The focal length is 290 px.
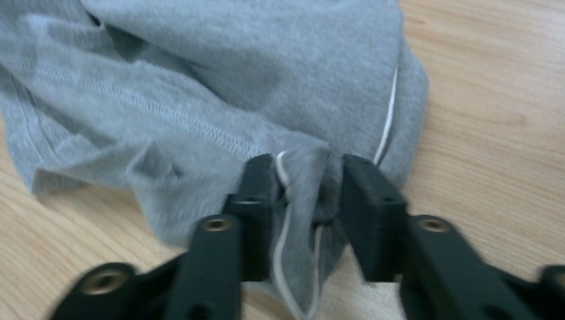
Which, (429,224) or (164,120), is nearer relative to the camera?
(429,224)

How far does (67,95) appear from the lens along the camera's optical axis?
160 mm

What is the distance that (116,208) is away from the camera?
14.6cm

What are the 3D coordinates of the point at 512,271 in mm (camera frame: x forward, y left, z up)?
(119, -96, -46)

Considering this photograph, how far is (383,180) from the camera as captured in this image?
0.082 m

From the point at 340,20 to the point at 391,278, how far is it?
13.0 centimetres

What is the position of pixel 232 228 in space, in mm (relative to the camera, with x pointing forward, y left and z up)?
(67, 11, -16)

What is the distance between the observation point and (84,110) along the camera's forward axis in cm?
15.2

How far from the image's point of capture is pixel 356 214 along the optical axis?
83mm

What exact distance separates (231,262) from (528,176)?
155mm

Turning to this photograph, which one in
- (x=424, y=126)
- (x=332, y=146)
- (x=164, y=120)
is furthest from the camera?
(x=424, y=126)

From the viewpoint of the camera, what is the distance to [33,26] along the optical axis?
179 millimetres

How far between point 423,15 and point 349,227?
0.191 metres

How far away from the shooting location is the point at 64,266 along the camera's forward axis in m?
0.132

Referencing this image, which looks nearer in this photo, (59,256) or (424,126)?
(59,256)

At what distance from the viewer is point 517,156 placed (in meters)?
0.146

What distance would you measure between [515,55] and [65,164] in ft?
0.856

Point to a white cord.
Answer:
(389, 107)
